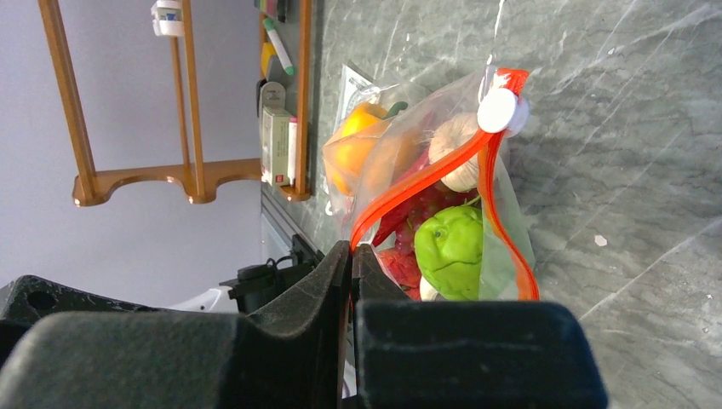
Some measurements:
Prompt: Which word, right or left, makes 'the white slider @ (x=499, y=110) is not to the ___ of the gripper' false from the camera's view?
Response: right

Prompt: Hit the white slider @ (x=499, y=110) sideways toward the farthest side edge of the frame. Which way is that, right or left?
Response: left

